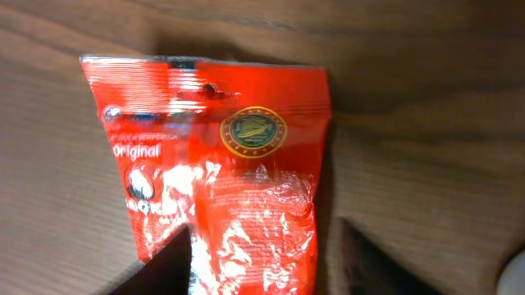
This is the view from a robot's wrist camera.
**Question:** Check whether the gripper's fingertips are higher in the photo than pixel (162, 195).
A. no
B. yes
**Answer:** A. no

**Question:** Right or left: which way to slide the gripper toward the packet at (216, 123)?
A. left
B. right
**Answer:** A. left

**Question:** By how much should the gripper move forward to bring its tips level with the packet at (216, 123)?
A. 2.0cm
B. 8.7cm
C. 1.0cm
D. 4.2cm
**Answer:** D. 4.2cm

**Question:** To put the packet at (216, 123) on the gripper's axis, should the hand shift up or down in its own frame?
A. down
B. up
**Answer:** B. up

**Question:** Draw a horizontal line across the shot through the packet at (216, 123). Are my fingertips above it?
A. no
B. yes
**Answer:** A. no

